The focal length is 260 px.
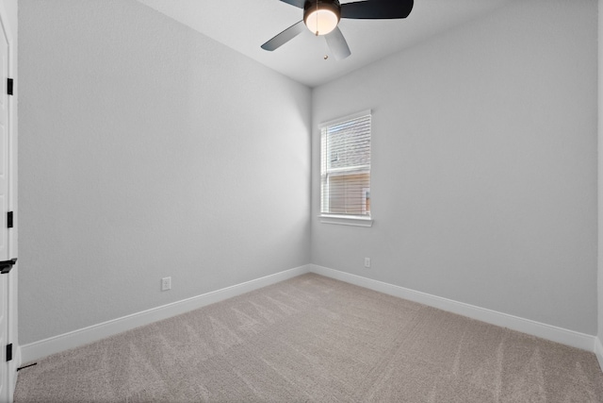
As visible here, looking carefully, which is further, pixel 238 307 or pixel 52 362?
pixel 238 307

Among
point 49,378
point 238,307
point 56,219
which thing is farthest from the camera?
point 238,307

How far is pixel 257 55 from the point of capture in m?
3.04

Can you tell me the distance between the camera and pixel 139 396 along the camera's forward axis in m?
1.47

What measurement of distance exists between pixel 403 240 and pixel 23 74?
11.5ft

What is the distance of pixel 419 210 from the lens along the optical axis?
9.16 feet

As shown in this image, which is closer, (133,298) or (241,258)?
(133,298)

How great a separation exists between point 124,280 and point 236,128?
1.85 metres

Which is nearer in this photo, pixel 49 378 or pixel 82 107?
pixel 49 378

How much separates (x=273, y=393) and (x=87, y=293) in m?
1.64

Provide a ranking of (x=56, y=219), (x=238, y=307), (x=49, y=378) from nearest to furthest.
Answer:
1. (x=49, y=378)
2. (x=56, y=219)
3. (x=238, y=307)

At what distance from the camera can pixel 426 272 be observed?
2.75 metres

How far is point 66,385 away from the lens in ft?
5.07

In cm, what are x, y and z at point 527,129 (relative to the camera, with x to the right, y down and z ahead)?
(188, -60, 216)

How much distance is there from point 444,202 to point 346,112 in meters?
1.67

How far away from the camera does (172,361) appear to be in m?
1.78

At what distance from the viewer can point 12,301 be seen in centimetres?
153

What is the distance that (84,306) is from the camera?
6.58ft

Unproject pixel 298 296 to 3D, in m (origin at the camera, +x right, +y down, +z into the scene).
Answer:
(-0.04, 1.08, 2.95)

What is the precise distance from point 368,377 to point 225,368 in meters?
0.93

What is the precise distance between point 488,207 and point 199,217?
9.11 feet

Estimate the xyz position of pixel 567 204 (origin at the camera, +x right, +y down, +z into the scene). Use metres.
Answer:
(2.05, 0.02, 2.00)

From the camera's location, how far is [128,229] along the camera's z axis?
87.6 inches
